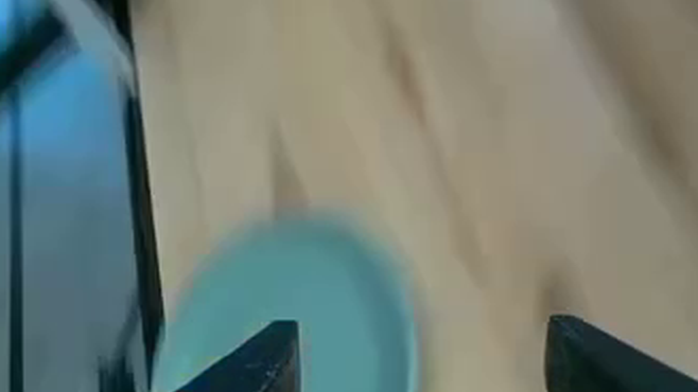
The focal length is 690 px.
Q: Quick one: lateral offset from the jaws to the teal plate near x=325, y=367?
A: left by 3.0 cm
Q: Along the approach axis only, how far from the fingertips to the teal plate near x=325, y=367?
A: 23.0 cm
